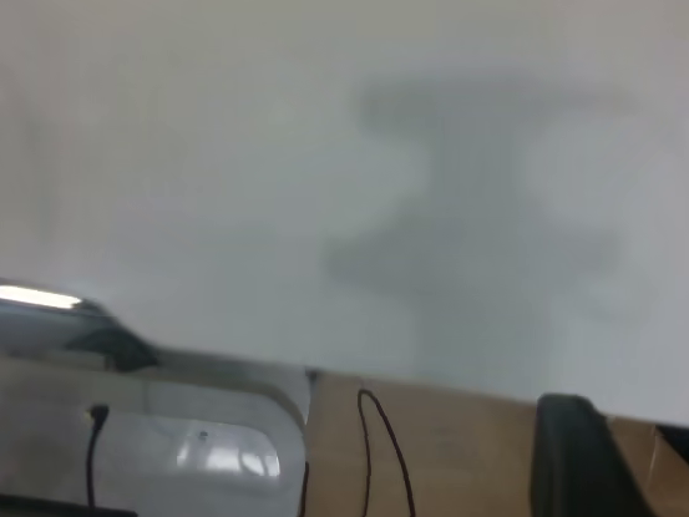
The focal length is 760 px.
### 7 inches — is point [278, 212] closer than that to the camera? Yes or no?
No.

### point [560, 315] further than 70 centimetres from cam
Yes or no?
No.

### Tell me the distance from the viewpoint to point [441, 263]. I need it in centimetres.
42.5 centimetres.

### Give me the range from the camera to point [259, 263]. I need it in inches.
16.6 inches.

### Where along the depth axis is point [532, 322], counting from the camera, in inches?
17.0 inches.

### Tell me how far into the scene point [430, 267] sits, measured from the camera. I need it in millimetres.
425 millimetres.

